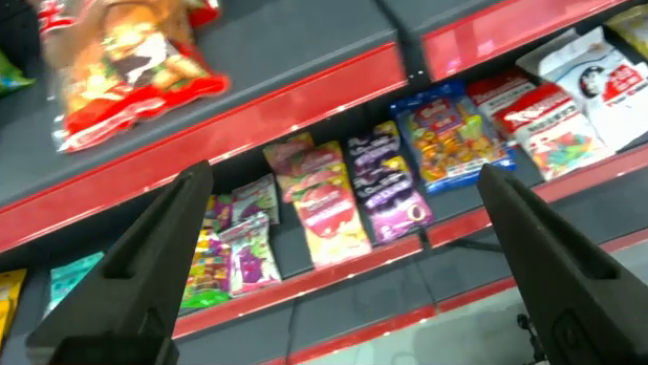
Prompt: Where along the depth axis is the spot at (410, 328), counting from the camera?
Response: about 37.6 in

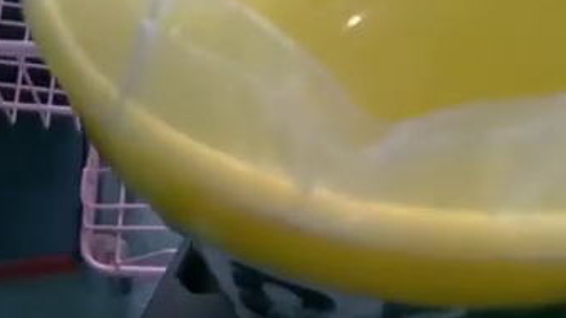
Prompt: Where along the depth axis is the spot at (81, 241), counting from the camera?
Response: about 36.0 in

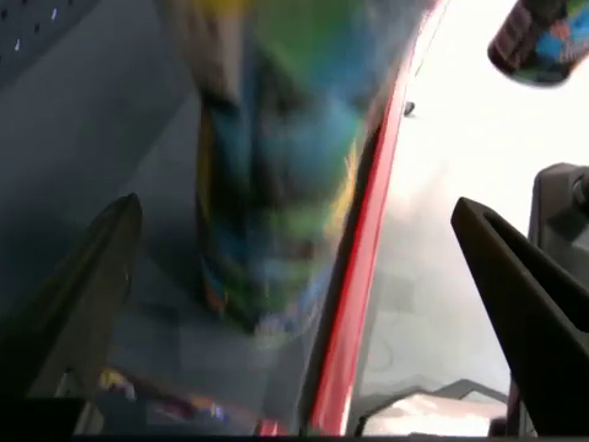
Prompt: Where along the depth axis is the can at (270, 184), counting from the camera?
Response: about 4.9 in

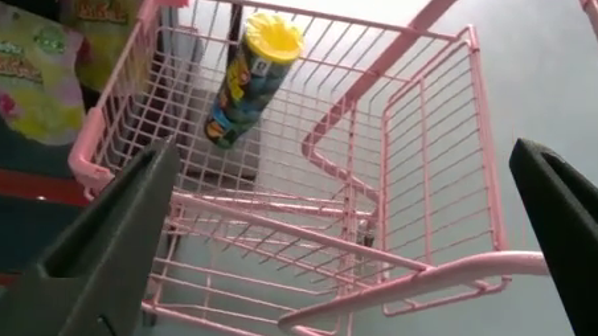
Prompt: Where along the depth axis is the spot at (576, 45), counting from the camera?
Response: about 85.2 in

